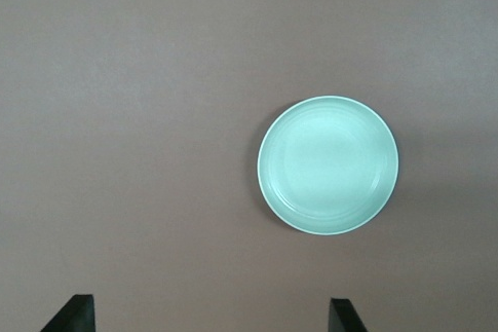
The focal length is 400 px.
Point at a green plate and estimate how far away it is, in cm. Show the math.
Location: (329, 153)
Edge pixels: (258, 165), (397, 165)
Size in the image = 397 - 258 = 139 px
Actual size ≈ 19.9 cm
Distance = focal length · actual size / size in the image = 400 · 19.9 / 139 = 57.3 cm
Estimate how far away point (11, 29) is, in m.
0.567
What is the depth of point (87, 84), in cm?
57.8
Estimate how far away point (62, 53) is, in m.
0.571
